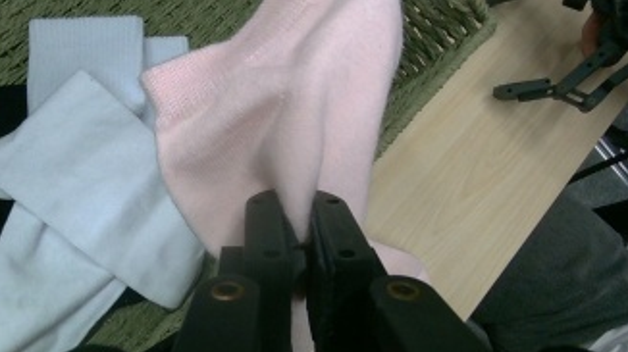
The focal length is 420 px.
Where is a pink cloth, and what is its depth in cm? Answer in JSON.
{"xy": [270, 99], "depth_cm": 10.5}
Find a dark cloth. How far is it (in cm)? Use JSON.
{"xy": [575, 289], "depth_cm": 44.2}
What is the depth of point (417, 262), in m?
0.32
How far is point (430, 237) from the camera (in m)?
0.34
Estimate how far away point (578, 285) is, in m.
0.44
